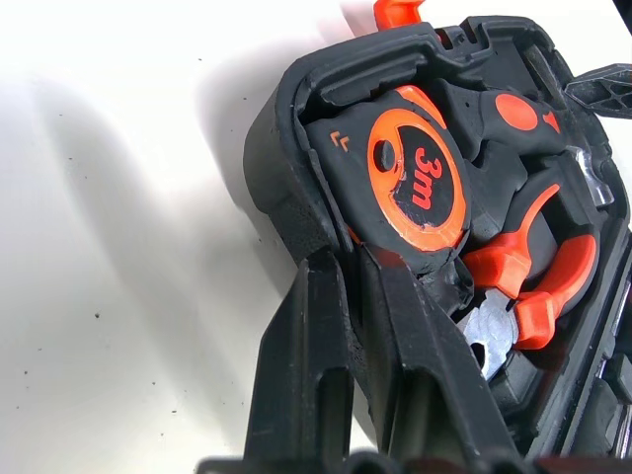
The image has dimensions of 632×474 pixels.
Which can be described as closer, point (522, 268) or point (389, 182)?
point (389, 182)

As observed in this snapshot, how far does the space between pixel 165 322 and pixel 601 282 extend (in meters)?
0.18

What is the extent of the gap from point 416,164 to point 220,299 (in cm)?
7.0

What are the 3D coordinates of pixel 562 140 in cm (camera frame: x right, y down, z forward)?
(11.8, -4.6, 18.3)

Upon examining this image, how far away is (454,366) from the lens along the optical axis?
0.203 ft

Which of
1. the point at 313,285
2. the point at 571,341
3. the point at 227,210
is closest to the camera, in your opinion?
the point at 313,285

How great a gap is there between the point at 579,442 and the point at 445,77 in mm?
145

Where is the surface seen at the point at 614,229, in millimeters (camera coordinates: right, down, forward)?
(150, -4, 192)

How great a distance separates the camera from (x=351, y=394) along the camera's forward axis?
0.06m

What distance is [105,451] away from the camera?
91 mm

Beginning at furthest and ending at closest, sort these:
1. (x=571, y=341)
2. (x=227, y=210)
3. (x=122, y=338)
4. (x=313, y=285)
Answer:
(x=571, y=341) → (x=227, y=210) → (x=122, y=338) → (x=313, y=285)

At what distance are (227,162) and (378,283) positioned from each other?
0.07 m

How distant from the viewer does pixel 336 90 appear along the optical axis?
0.377 feet

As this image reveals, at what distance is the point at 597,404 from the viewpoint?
0.503ft

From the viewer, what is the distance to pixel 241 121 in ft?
0.43

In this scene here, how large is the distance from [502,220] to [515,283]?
2.4 cm

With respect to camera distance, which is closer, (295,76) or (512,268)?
(295,76)

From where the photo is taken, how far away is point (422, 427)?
62 millimetres

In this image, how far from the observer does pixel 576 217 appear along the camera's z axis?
0.17m

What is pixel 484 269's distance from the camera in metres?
0.13

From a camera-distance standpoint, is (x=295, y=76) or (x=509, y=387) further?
(x=509, y=387)

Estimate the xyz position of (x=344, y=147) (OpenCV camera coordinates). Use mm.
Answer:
(8, -24, 102)

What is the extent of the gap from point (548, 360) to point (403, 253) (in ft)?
0.27
